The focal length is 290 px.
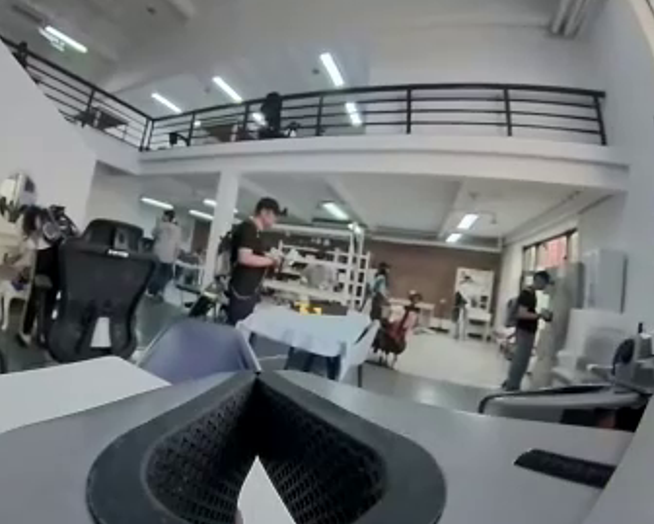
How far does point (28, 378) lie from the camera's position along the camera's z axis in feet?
1.306

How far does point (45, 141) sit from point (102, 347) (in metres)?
2.697

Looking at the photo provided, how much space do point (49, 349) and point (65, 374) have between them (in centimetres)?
88.2

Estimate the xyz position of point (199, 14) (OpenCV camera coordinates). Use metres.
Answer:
(-2.286, -4.977, 4.292)

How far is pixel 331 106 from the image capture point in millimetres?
3904

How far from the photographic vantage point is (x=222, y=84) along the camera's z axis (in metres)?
5.776

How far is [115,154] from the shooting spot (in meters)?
3.973

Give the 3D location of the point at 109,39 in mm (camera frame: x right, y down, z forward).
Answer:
(-4516, -4921, 4190)

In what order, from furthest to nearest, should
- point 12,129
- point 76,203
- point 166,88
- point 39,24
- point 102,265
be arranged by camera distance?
1. point 166,88
2. point 39,24
3. point 76,203
4. point 12,129
5. point 102,265

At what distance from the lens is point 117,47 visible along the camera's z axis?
4.504 meters

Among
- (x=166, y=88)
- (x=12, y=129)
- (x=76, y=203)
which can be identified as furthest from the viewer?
(x=166, y=88)

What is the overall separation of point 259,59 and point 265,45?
0.870m

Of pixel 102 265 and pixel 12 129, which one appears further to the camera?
pixel 12 129

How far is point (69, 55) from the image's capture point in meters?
4.067

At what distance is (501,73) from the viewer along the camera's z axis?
3.364m

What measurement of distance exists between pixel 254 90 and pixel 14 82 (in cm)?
536.4

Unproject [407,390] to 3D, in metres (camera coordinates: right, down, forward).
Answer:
(0.895, 1.369, 3.149)

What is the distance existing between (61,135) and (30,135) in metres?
0.385

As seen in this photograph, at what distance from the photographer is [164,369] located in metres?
0.858

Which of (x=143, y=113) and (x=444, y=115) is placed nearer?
(x=444, y=115)

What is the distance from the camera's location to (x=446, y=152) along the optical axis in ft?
10.535

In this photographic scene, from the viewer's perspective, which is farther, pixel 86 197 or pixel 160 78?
pixel 160 78

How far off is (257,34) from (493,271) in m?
6.691
